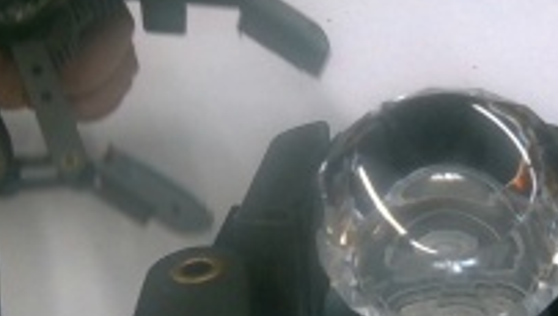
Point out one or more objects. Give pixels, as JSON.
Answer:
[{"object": "faceted clear crystal knob", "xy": [452, 221]}]

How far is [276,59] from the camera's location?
39.5cm

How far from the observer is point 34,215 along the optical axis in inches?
12.72

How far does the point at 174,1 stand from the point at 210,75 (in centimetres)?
15.4

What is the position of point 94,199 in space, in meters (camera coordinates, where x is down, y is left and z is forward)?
(0.021, 0.092, 0.325)

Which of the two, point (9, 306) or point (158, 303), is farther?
point (9, 306)

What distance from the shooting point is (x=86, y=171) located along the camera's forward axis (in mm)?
203

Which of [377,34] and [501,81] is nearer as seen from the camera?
[501,81]

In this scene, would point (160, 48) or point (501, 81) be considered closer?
point (501, 81)

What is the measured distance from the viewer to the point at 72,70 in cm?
23.5

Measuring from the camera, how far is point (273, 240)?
7.1cm

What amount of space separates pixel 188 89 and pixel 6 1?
177 mm

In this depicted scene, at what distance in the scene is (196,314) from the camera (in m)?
0.06

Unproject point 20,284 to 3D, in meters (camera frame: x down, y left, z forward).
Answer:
(0.057, 0.114, 0.291)

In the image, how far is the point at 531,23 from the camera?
1.253ft

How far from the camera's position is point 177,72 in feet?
1.31

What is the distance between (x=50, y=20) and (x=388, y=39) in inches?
9.08

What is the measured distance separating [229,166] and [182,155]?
0.03 metres
